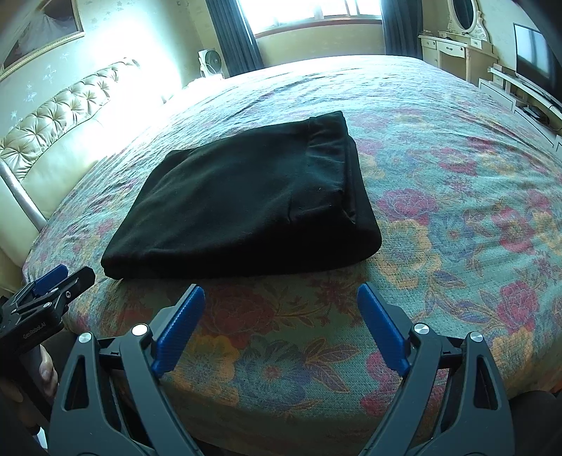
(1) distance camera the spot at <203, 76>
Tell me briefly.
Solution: About 211.6 cm from the camera.
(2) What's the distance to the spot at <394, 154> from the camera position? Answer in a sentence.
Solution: That's 27.6 cm.
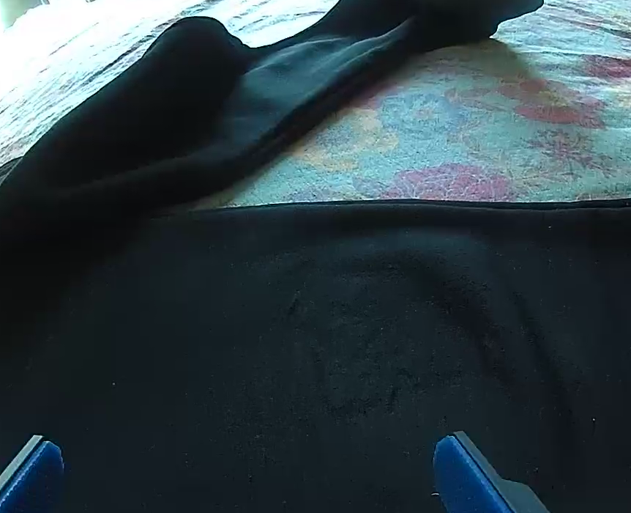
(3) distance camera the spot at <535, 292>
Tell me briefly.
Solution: About 17.1 cm from the camera.
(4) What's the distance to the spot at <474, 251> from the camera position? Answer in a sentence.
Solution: That's 19.1 cm.
